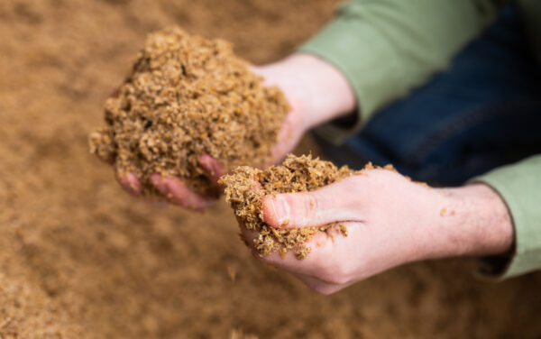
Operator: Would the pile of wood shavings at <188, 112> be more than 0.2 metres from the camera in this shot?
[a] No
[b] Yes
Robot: b
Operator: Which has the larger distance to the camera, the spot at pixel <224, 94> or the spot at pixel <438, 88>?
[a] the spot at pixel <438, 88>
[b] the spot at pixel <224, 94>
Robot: a
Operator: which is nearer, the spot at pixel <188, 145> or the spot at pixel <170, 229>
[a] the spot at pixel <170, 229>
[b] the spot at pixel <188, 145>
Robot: b
